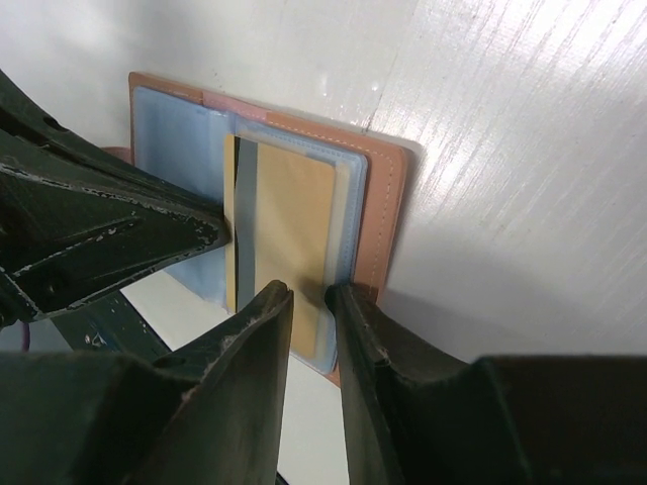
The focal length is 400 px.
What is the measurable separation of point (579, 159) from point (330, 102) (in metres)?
0.077

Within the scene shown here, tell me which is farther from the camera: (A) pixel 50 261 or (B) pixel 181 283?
(B) pixel 181 283

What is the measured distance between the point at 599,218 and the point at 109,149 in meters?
0.241

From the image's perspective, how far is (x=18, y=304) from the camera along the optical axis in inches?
5.93

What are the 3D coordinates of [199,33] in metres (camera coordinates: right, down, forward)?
(-0.051, -0.086, 0.165)

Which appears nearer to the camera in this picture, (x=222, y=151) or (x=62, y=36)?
(x=222, y=151)

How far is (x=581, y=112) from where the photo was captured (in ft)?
0.309

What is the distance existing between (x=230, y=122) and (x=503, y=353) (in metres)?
0.131

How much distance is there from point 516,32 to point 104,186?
0.142m

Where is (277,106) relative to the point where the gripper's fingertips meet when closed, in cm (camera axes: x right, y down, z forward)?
(-1.4, -6.9, 0.1)

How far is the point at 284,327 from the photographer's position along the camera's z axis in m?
0.121

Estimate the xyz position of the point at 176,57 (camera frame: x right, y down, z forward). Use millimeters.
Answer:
(-65, -82, 177)

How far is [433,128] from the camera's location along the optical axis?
0.384 ft

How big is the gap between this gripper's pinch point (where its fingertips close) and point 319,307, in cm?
1.1

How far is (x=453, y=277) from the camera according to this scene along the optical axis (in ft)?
0.412

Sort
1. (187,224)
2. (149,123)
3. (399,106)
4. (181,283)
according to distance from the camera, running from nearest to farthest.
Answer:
(399,106)
(187,224)
(149,123)
(181,283)

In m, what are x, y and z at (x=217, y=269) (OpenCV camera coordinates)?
(-0.050, 0.014, 0.193)

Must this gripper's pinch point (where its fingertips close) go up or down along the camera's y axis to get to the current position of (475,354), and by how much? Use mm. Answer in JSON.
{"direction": "down", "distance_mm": 19}

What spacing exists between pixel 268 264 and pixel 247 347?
86 mm

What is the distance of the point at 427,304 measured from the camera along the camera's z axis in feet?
0.439

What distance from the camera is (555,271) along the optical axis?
107 mm

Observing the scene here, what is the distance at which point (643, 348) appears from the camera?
0.326 feet

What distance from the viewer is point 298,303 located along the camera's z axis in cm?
16.4

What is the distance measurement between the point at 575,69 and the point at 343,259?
3.41 inches

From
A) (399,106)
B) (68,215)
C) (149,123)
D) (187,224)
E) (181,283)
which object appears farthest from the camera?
(181,283)

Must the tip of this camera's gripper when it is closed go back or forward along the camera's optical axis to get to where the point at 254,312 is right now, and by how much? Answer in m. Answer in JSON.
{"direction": "back", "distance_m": 0.044}

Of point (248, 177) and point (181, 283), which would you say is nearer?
point (248, 177)
